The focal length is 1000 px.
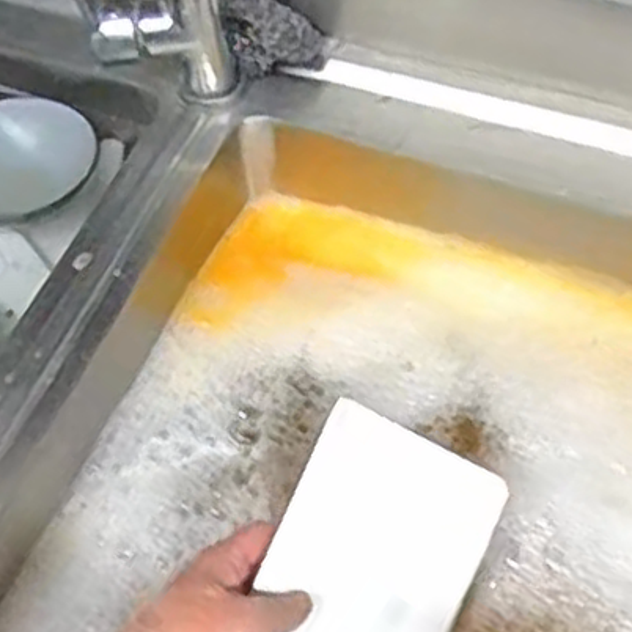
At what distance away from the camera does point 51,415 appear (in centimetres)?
61.6

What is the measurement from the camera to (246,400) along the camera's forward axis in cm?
71.4

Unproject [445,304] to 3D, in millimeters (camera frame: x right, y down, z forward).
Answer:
(95, -8, 746)

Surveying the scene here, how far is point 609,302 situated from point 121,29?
1.320 feet

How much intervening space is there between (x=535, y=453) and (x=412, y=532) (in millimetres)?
136

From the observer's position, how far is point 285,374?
723 mm

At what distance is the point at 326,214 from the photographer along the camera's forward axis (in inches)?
31.01

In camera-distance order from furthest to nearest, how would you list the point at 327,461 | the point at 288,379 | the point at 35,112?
the point at 35,112
the point at 288,379
the point at 327,461

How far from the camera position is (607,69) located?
28.93 inches

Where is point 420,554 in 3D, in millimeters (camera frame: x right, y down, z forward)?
(62, 141, 588)

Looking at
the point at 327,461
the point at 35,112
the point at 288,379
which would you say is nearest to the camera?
the point at 327,461

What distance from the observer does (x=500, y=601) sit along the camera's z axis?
2.066 feet

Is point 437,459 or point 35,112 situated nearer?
point 437,459

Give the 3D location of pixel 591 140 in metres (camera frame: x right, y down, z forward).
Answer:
(0.196, -0.124, 0.734)

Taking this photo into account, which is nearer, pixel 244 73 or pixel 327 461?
pixel 327 461

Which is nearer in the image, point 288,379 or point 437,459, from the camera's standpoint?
point 437,459

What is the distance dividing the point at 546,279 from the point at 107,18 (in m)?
0.368

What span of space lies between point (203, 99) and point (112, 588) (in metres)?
0.365

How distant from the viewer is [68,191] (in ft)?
2.566

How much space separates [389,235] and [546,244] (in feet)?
0.388

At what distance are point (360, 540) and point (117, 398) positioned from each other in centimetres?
20.9

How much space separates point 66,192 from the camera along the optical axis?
78.1cm

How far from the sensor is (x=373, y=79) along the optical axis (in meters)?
0.759
